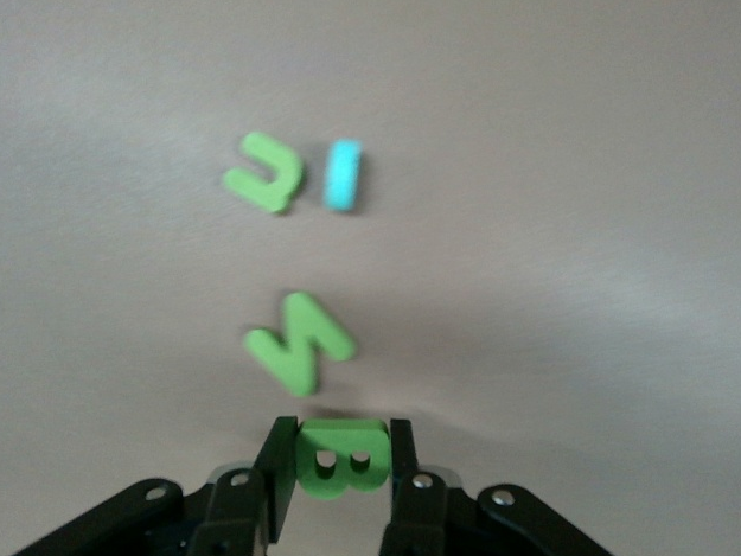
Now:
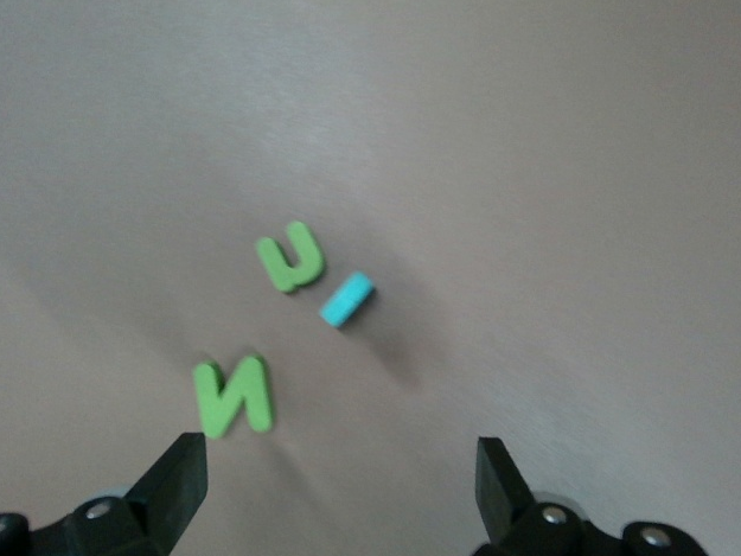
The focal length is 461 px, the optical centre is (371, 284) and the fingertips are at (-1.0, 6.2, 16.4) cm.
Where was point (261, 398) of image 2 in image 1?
[327, 326]
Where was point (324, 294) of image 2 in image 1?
[319, 188]
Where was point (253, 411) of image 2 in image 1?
[328, 343]
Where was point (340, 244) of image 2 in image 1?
[301, 126]
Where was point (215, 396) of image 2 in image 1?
[283, 355]
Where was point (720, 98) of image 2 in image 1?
out of view
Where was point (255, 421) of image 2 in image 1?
[336, 351]
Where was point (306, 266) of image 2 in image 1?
[285, 170]
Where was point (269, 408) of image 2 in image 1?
[341, 329]
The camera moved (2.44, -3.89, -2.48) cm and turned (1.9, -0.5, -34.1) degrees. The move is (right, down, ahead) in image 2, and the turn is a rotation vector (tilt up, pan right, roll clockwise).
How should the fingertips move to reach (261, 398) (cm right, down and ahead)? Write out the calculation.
In image 1: (327, 326)
Lens distortion: small
Without the rotation = (327, 326) rotated by (-1.9, 0.5, 34.1) degrees = (310, 310)
Disparity in y = 310 − 398 = -88 px
Pixels from centre = 310 − 284 = 26 px
Depth = (focal length × move down − pixels from centre × move ahead) ÷ disparity = (461 × (-3.89) − 26 × (-2.48)) ÷ (-88) = (-1793.29 − (-64.48)) ÷ (-88) = -1728.81 ÷ (-88) = 19.6 cm
Right of the camera = (x − centre x) × depth ÷ focal length = (261 − 371) × 19.6 ÷ 461 = -4.7 cm
Down from the camera = (y − centre y) × depth ÷ focal length = (398 − 284) × 19.6 ÷ 461 = 4.8 cm
From the fingertips = (right, down, depth) − fingertips = (-4.7, 4.8, 19.6) − (-1.0, 6.2, 16.4) = (-3.7, -1.4, 3.2) cm
Would closing now pinch that exact spot? no
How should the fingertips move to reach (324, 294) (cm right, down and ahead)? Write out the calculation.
In image 1: (319, 188)
Lens distortion: small
Without the rotation = (319, 188) rotated by (-1.9, 0.5, 34.1) degrees = (381, 192)
Disparity in y = 192 − 294 = -102 px
Pixels from centre = 192 − 284 = -92 px
Depth = (focal length × move down − pixels from centre × move ahead) ÷ disparity = (461 × (-3.89) − (-92) × (-2.48)) ÷ (-102) = (-1793.29 − 228.16) ÷ (-102) = -2021.45 ÷ (-102) = 19.8 cm
Right of the camera = (x − centre x) × depth ÷ focal length = (324 − 371) × 19.8 ÷ 461 = -2.0 cm
Down from the camera = (y − centre y) × depth ÷ focal length = (294 − 284) × 19.8 ÷ 461 = 0.4 cm
From the fingertips = (right, down, depth) − fingertips = (-2.0, 0.4, 19.8) − (-1.0, 6.2, 16.4) = (-1.0, -5.8, 3.4) cm
Would closing now pinch that exact spot? no
